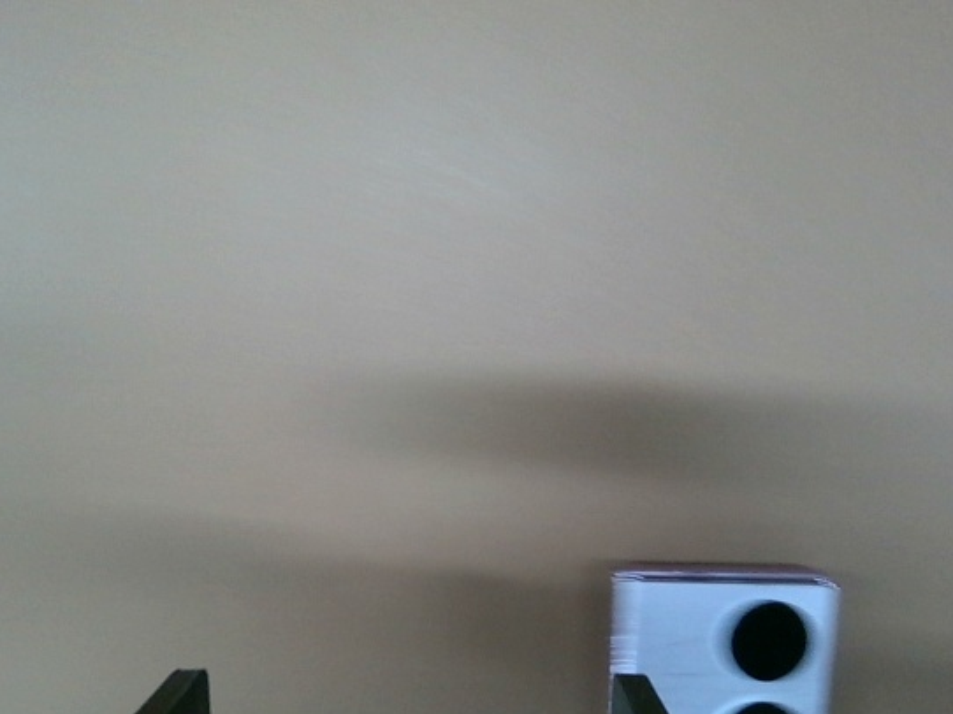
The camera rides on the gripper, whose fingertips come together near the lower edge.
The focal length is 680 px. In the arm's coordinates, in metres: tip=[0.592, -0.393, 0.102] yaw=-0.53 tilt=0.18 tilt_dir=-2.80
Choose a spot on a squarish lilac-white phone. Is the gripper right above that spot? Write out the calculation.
Squarish lilac-white phone: at (728, 677)
Going straight down, the gripper lands at: (461, 523)
Gap right in the image ≈ 0.101 m
Gap up in the image ≈ -0.049 m
Image right, in the arm's axes = (cos(yaw), sin(yaw)) = (cos(-0.53), sin(-0.53)) = (0.863, -0.506)
Image up, in the arm's axes = (-sin(yaw), cos(yaw)) = (0.506, 0.863)
Move = gap right · image right + gap up · image up = 0.101 · (0.863, -0.506) + (-0.049) · (0.506, 0.863) = (0.062, -0.093) m
New position = tip + move = (0.592, -0.393) + (0.062, -0.093) = (0.654, -0.486) m
Length of the move = √(0.062² + (-0.093)²) = 0.112 m
Lined up (within 0.02 m)? 0.112 ≥ 0.02, so no
